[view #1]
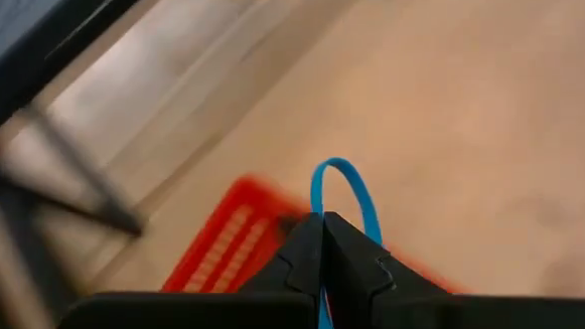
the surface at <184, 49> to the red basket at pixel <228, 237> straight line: 22.8 centimeters
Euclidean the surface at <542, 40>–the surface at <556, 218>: 14.0 centimeters
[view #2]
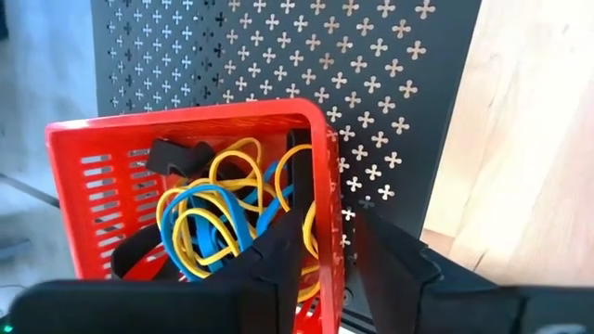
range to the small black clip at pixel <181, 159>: 15.8 centimeters
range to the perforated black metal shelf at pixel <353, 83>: 13.7 centimeters
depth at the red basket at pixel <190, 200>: 14.3 centimeters
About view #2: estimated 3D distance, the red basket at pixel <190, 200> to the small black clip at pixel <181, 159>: 2.7 centimeters
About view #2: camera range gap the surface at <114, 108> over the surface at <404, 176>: 6.8 centimeters
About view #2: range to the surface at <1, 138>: 220.8 centimeters
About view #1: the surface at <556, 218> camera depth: 19.9 centimeters
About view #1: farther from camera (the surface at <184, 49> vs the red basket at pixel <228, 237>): the surface at <184, 49>
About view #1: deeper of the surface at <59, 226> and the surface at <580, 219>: the surface at <59, 226>
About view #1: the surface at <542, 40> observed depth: 25.0 centimeters
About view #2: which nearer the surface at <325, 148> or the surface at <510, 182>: the surface at <325, 148>
